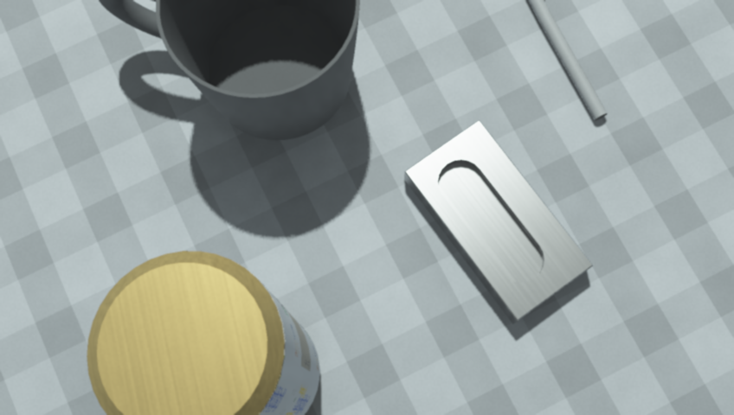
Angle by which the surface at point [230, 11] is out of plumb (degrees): 6
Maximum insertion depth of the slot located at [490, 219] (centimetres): 0.5
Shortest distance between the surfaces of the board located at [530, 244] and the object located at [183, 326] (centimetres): 7.1
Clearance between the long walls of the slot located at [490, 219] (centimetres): 2.0
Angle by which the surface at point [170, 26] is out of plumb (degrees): 4
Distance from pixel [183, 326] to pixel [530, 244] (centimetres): 17.6
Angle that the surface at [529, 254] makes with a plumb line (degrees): 90
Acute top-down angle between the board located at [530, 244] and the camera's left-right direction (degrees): 55
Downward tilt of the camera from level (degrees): 76
